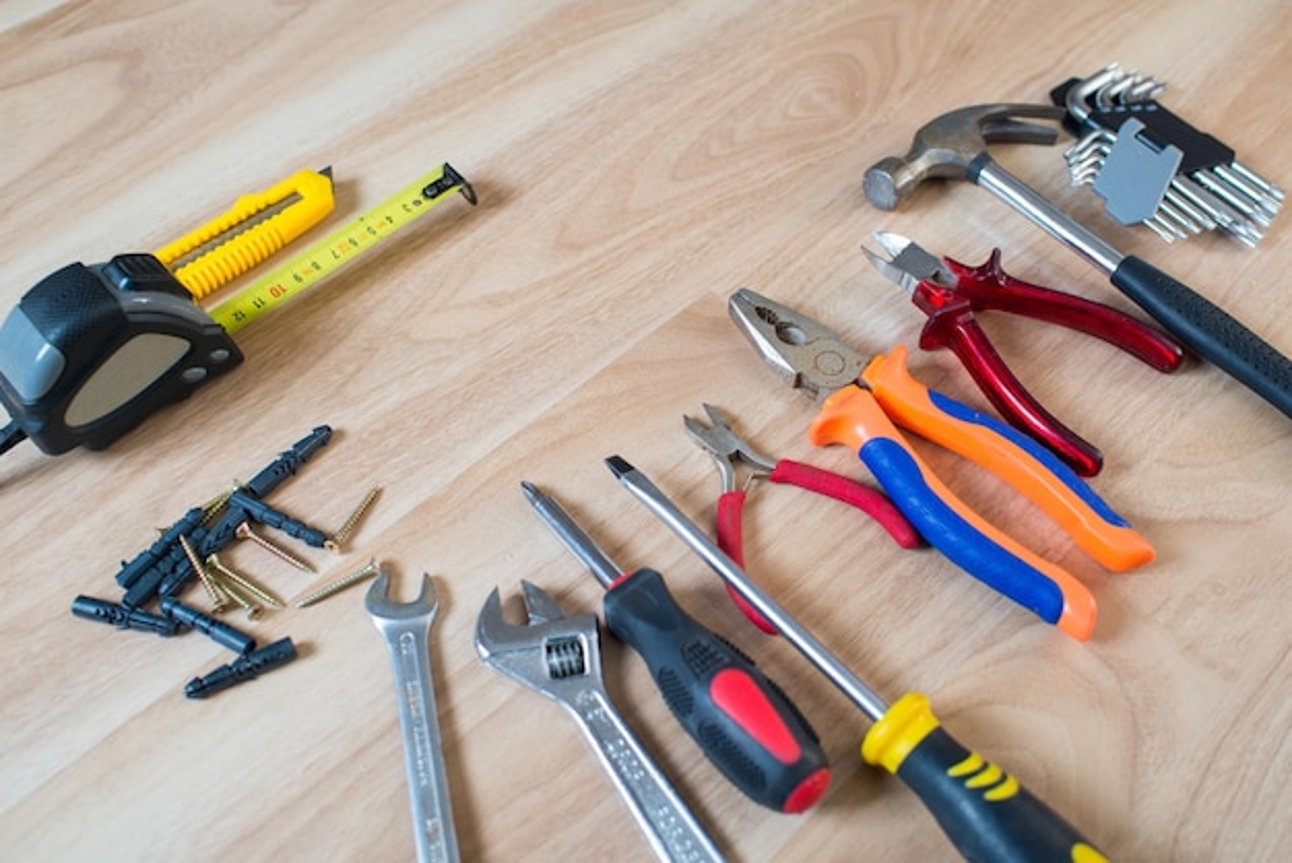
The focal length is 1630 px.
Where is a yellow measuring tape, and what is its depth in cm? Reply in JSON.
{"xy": [339, 248], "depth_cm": 70.8}
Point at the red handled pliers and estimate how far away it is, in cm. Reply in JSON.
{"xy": [1016, 298], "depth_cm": 67.2}
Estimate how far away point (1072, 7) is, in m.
0.803
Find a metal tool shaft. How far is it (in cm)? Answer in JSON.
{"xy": [748, 589], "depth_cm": 59.1}
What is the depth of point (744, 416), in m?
0.659
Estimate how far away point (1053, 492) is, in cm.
61.0
